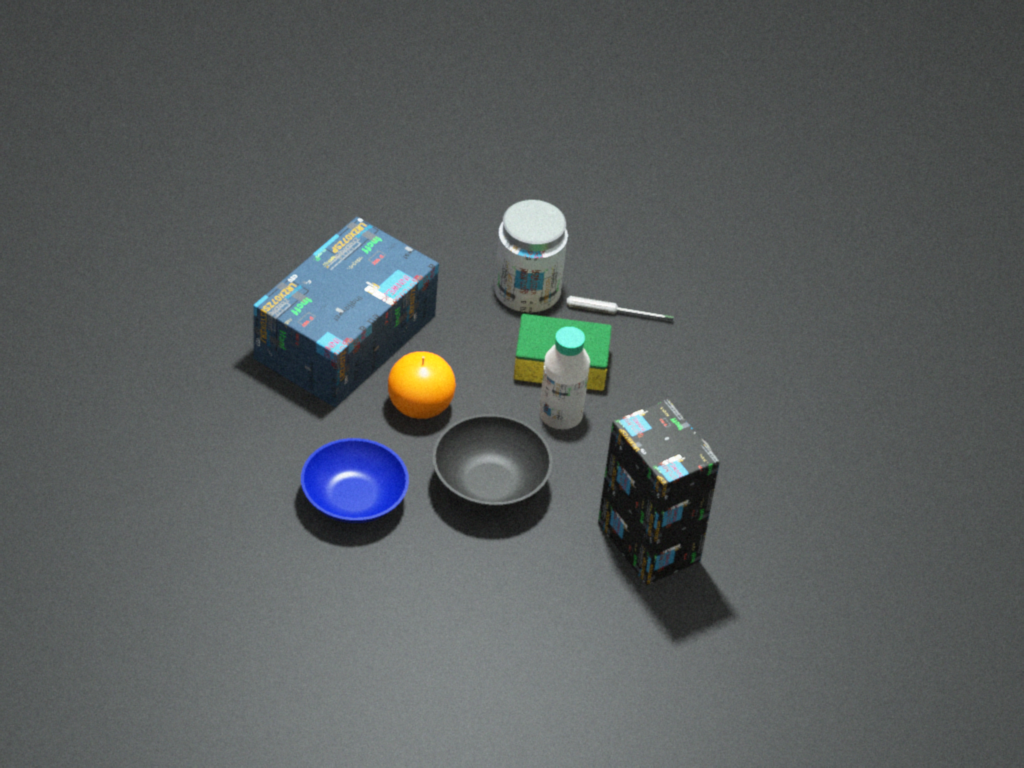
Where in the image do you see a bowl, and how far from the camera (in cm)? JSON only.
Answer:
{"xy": [354, 480], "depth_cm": 278.8}

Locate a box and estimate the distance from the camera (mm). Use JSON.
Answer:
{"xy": [345, 311], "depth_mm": 2841}

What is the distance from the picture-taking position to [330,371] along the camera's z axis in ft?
9.266

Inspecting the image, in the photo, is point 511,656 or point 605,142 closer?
point 511,656

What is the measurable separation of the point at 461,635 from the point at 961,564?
20.87 inches

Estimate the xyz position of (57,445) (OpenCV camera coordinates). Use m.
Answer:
(-0.474, 0.064, 2.798)

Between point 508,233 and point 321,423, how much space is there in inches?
11.48

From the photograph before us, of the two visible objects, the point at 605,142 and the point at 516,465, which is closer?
the point at 516,465

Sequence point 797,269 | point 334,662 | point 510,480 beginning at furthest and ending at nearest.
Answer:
point 797,269, point 510,480, point 334,662

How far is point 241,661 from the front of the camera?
262.6 cm

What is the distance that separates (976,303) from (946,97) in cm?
35.3

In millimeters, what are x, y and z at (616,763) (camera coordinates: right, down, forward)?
(100, 365, 2575)

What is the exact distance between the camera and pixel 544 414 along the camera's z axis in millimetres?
2859

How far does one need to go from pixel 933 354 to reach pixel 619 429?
490 mm

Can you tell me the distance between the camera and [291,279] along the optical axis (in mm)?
2868

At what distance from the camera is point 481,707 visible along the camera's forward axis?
260.8 centimetres

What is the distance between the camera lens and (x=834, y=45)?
10.919 feet

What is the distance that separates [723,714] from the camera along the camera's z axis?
2623 millimetres

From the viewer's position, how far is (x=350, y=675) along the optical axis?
262.3 centimetres
